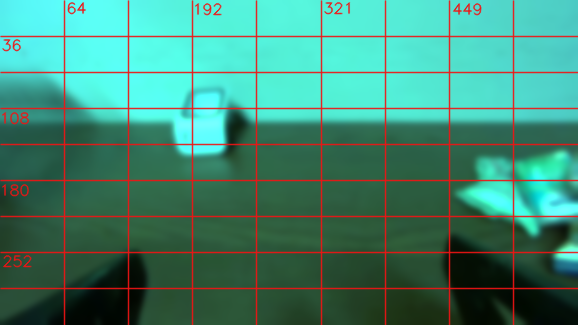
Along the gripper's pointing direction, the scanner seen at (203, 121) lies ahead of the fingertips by 41 cm.
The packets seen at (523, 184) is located 35 cm from the end effector's fingertips.
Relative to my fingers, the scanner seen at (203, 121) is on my left.
